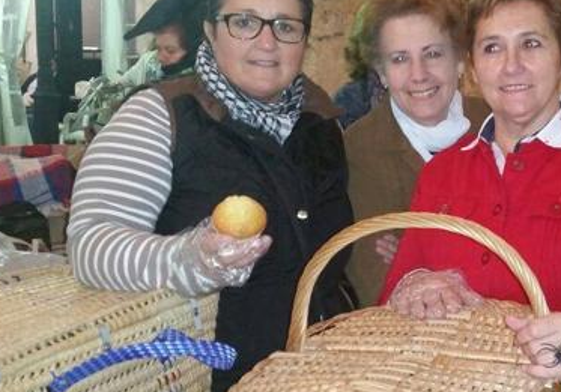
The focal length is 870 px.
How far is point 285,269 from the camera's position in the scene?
1.95 meters

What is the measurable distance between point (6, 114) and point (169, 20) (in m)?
6.67

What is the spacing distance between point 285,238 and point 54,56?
7.55 m

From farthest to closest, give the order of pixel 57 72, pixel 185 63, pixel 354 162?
pixel 57 72
pixel 185 63
pixel 354 162

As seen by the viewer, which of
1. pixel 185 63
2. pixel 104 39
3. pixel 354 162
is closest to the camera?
pixel 354 162

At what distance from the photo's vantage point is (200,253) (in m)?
1.44

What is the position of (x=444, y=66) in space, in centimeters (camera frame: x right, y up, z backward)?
(45, 36, -238)

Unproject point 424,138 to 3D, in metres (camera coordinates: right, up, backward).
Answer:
(0.40, 0.16, -2.41)

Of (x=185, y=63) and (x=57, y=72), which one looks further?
(x=57, y=72)

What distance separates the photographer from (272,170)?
1934 mm

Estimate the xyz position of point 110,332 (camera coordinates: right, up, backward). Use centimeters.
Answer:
(-26, -21, -138)

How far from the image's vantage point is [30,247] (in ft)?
9.59

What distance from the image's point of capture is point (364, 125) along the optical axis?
8.08ft

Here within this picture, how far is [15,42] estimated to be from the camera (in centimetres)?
985

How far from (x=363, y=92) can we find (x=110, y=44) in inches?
358

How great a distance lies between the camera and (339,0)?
16.1 feet

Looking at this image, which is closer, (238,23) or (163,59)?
(238,23)

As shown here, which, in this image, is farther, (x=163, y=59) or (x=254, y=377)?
(x=163, y=59)

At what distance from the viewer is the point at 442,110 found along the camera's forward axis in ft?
7.91

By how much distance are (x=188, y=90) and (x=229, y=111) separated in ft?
0.33

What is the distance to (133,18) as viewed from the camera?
12.8m

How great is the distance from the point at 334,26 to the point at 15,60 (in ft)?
19.4

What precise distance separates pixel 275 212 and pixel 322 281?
0.27 metres
